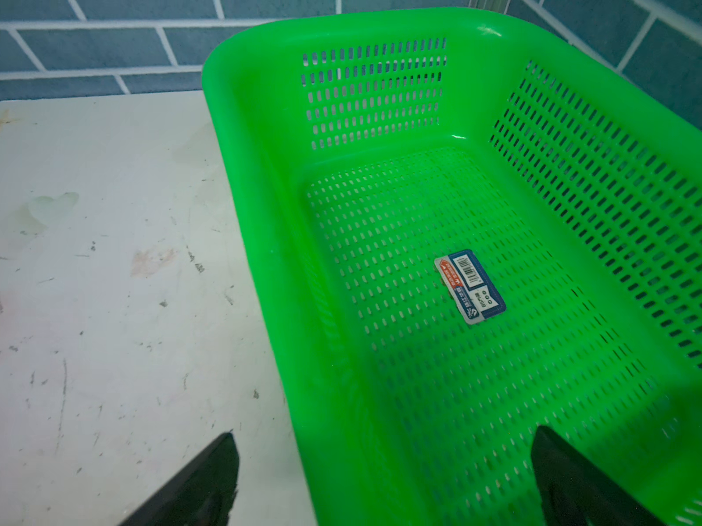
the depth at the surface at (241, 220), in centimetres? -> In camera coordinates, the surface at (241, 220) has a depth of 12.0 cm.
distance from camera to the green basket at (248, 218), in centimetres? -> The z-distance from the camera to the green basket at (248, 218) is 11.9 cm.
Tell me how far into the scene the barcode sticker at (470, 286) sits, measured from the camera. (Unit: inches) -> Relative to the camera, the barcode sticker at (470, 286) sits at a depth of 8.3 in.
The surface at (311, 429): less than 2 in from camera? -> No.
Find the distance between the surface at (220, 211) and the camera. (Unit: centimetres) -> Measured from the camera, the surface at (220, 211) is 26.4 cm away.
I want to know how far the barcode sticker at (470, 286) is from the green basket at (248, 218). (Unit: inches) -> The real-world distance between the barcode sticker at (470, 286) and the green basket at (248, 218) is approximately 6.3 in.
